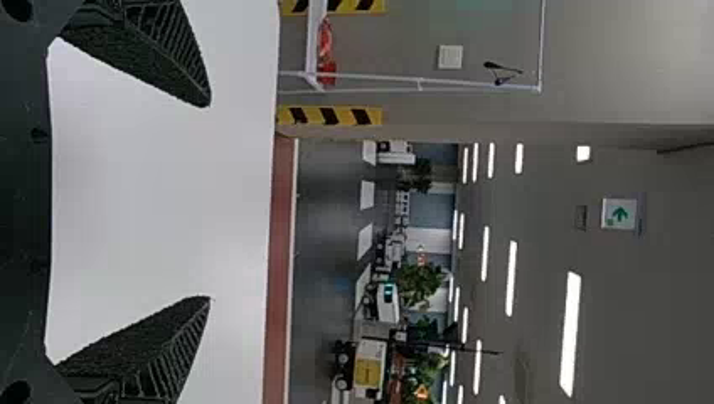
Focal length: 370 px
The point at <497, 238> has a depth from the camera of 730.4 cm.
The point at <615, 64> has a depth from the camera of 182.6 cm.
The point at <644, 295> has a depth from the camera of 260.4 cm.
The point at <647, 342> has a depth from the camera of 253.0 cm.
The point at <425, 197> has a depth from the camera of 1244.1 cm.
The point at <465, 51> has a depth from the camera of 195.6 cm.
